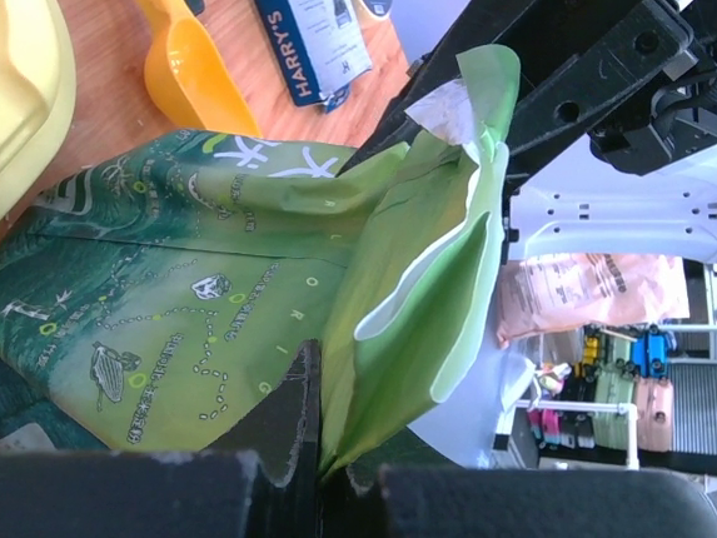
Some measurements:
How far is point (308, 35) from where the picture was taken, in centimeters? 47.7 cm
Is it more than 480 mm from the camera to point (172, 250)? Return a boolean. False
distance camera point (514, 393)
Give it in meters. 0.990 m
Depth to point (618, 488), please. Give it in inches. 1.3 in
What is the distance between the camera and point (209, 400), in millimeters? 155 mm
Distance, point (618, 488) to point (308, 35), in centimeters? 49.8 cm
